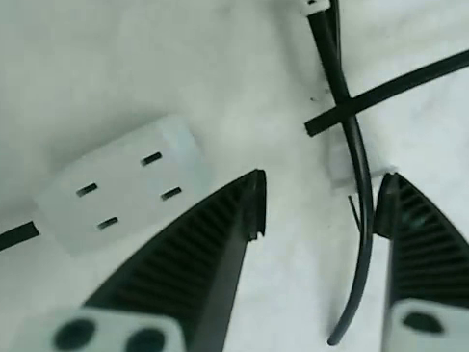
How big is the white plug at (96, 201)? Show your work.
Actual size ≈ 6.1 cm
Opposite edges: (40, 230), (200, 151)
Apparent size = √((200 − 40)² + (230 − 151)²) = 178 px
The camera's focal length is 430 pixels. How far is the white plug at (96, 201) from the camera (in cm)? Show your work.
Depth = focal length × actual size ÷ apparent size = 430 × 6.1 ÷ 178 = 14.7 cm
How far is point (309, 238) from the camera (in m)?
0.160
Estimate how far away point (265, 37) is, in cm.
14.3
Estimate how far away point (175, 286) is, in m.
0.087
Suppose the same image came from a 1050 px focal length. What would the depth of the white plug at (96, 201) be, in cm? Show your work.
Depth = focal length × actual size ÷ apparent size = 1050 × 6.1 ÷ 178 = 36.0 cm
